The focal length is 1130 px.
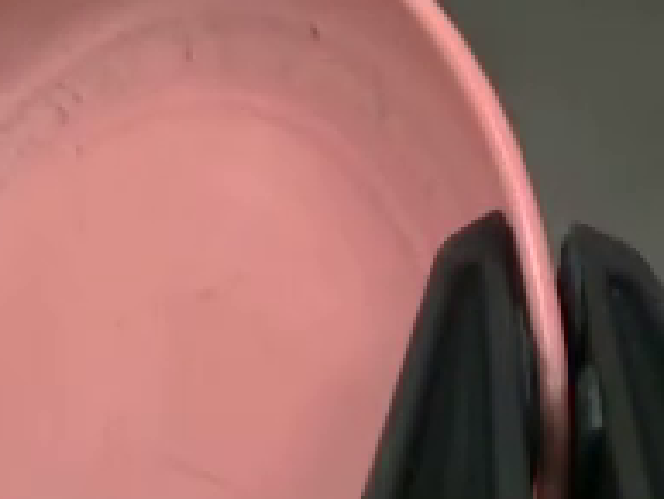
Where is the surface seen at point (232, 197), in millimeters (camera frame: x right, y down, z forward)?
(-14, -7, 163)

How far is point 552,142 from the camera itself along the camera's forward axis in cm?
48.0

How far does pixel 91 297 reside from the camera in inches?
7.01

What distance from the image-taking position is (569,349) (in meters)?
0.108

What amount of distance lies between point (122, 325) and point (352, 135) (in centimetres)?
5.0

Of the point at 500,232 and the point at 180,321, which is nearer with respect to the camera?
the point at 500,232

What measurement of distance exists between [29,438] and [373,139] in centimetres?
7.7

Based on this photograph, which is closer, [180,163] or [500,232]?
[500,232]

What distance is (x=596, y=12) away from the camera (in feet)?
1.759

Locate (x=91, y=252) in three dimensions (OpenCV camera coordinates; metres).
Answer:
(-0.037, 0.001, 0.180)

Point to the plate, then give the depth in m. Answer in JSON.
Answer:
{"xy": [91, 462], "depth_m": 0.173}

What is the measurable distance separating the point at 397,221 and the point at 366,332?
15 mm

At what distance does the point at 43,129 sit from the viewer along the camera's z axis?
18.8 centimetres

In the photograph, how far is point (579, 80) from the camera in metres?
0.503

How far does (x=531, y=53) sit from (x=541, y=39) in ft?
0.039

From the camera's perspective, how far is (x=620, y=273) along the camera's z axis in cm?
10.8

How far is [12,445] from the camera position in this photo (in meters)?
0.183
